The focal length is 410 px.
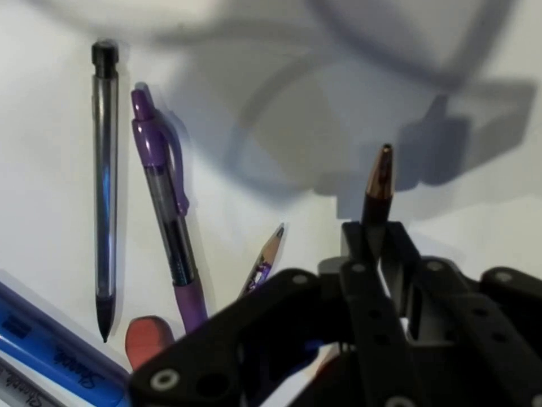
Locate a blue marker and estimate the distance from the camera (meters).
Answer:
[36,338], 0.203 meters

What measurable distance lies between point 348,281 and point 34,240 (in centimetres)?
14.9

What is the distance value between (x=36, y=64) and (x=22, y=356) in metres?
0.13

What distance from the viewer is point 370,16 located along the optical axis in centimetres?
15.4

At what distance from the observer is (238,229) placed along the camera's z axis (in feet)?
0.64

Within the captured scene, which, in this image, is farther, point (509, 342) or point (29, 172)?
point (29, 172)

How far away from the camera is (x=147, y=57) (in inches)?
6.28

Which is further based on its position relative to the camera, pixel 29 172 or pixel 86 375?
pixel 86 375

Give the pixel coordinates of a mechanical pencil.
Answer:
(106, 186)

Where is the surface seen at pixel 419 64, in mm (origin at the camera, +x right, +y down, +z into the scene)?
(59, -55, 162)

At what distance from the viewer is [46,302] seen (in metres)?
0.21

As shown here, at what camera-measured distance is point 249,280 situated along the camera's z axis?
0.20 metres

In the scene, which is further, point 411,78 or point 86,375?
point 86,375

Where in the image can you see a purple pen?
(164, 208)

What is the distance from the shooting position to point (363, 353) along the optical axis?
3.22 inches

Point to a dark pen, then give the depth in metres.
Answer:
[380, 193], 0.153 metres

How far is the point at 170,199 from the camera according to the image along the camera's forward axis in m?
0.18

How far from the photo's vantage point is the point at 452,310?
0.10 metres

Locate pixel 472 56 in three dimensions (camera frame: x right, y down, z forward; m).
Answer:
(0.081, -0.059, 0.161)

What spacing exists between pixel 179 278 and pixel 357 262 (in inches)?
3.83

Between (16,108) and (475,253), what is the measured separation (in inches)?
8.43
